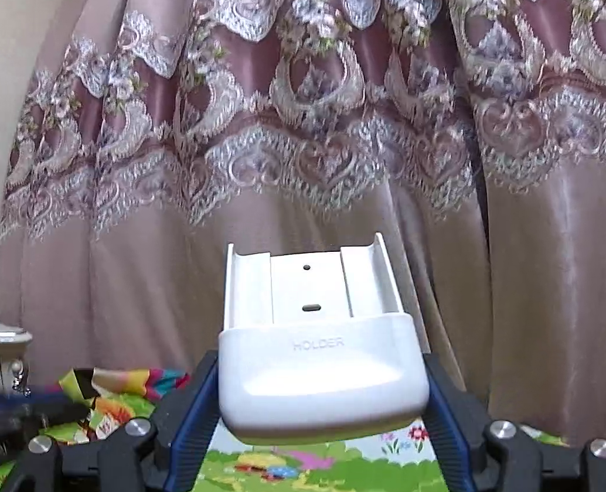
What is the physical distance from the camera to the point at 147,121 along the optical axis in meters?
0.824

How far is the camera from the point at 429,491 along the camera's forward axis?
428 mm

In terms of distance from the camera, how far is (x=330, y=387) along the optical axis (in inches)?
3.58

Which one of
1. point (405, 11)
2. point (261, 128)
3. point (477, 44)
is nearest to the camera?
point (477, 44)

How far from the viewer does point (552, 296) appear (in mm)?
467

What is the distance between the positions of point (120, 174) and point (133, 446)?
85.1 cm

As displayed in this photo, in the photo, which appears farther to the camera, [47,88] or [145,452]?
[47,88]

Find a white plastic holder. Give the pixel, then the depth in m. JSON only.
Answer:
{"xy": [319, 366], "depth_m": 0.095}

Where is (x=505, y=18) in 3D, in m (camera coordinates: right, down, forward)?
(0.339, -0.398, 0.453)

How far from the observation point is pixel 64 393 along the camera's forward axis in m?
0.517

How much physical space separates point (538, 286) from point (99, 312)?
916 mm

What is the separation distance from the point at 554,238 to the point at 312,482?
54.6 cm

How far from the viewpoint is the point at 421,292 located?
1.971 feet

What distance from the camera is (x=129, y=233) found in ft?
2.581

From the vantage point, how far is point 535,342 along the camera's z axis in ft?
1.604

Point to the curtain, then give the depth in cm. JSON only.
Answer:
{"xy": [579, 248], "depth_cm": 45.9}

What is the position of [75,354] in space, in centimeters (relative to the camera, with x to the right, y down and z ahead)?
(-60.9, 27.8, 78.9)

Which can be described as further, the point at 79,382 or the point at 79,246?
the point at 79,246

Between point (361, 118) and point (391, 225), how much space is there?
19.8cm
